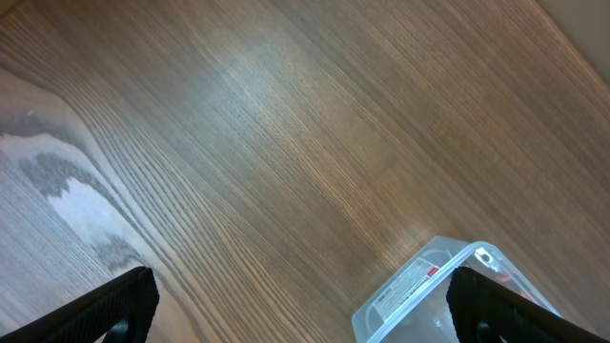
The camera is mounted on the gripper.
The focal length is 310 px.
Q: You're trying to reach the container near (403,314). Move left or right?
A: right
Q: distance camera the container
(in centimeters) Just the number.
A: 29.9
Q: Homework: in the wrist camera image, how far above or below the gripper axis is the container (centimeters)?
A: down: 18.4
